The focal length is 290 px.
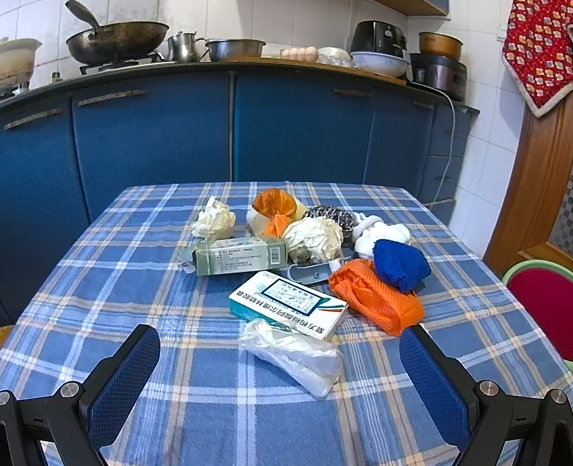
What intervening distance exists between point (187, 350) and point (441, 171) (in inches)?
53.21

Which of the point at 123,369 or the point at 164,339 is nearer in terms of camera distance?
the point at 123,369

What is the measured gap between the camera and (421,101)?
0.935 m

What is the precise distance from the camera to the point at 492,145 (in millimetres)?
1127

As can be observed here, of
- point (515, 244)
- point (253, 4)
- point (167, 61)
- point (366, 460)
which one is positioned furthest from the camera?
point (515, 244)

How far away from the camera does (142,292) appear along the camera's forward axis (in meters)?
0.257

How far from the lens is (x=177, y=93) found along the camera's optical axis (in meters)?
0.559

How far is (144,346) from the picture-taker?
0.089 m

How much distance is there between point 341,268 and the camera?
0.892ft

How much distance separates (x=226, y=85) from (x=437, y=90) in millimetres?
989

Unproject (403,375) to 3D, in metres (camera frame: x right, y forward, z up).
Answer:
(0.091, 0.189, -0.109)

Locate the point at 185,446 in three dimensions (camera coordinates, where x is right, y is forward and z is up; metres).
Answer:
(-0.063, 0.134, -0.132)

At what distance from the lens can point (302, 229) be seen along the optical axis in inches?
11.81

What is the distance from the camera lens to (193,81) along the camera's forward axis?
56.2 cm

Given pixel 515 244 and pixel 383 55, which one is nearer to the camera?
pixel 383 55

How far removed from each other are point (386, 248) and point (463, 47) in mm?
1538

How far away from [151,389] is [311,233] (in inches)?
8.19

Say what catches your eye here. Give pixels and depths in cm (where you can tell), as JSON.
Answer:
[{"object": "crumpled clear plastic bag", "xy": [293, 355]}, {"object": "dark speckled wad", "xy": [330, 215]}, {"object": "green box", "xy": [238, 256], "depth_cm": 25.9}, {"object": "white-and-teal carton", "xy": [286, 304], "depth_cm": 23.0}, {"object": "blue cloth", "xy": [400, 264], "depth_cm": 24.7}, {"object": "orange mesh cloth", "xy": [375, 295]}]
